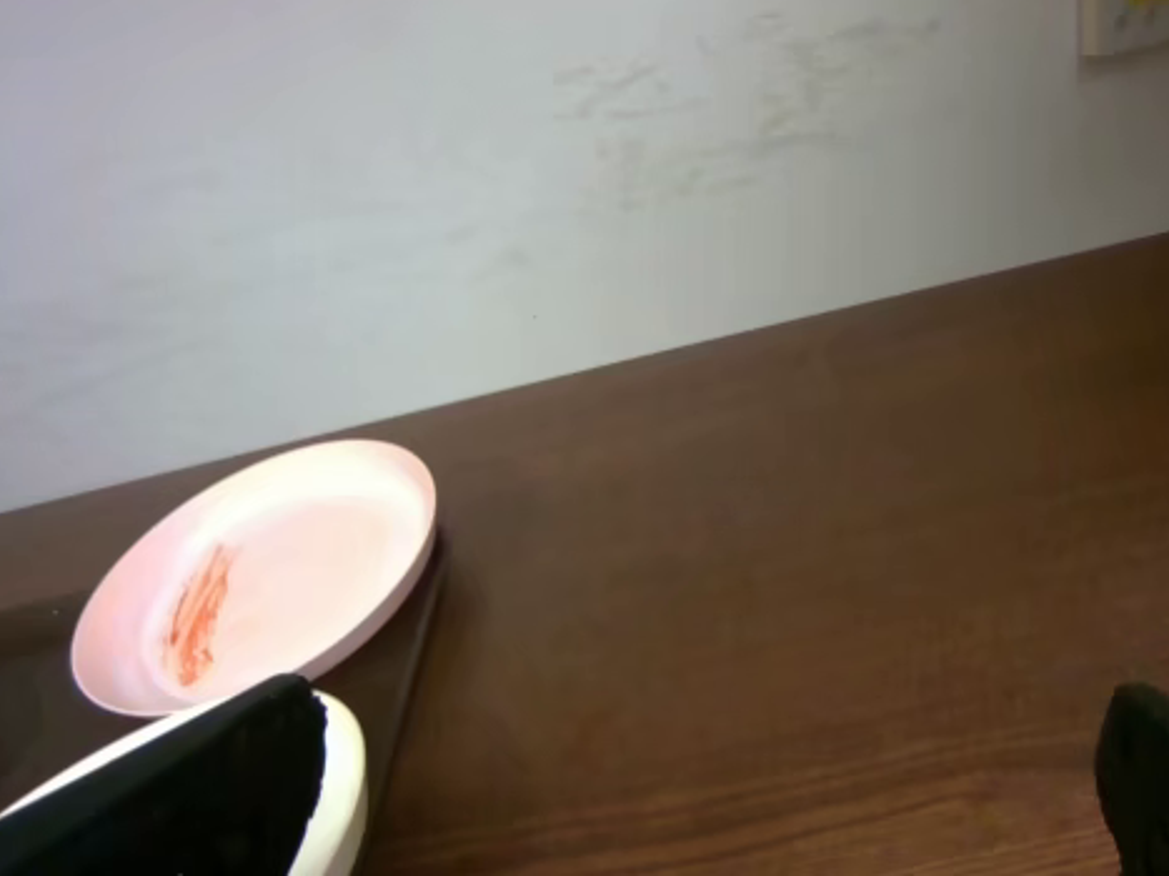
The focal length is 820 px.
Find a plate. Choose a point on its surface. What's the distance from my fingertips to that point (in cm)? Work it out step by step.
Where the fingertips would meet: at (704, 720), depth: about 9.5 cm
Plate: at (266, 579), depth: about 43.9 cm
Forward = object depth - fingertip depth = 43.9 - 9.5 = 34.4 cm
Right of the fingertips: about -23.9 cm
Down from the fingertips: about 5.1 cm
Straight-line distance = sqrt(forward^2 + right^2 + down^2) = sqrt(34.4^2 + (-23.9)^2 + 5.1^2) = 42.2 cm
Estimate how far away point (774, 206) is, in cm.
58.6
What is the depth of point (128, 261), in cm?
56.1
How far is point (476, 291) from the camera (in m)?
0.594
